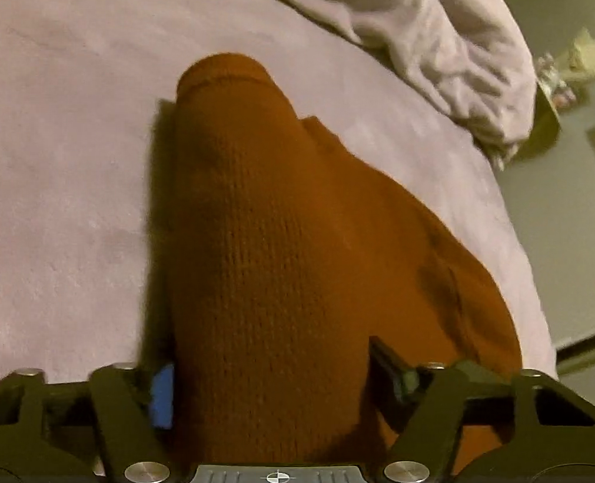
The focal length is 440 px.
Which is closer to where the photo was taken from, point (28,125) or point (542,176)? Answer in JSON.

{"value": "point (28,125)"}

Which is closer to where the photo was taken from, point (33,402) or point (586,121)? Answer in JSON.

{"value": "point (33,402)"}

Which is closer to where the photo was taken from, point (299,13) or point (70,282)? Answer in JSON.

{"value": "point (70,282)"}

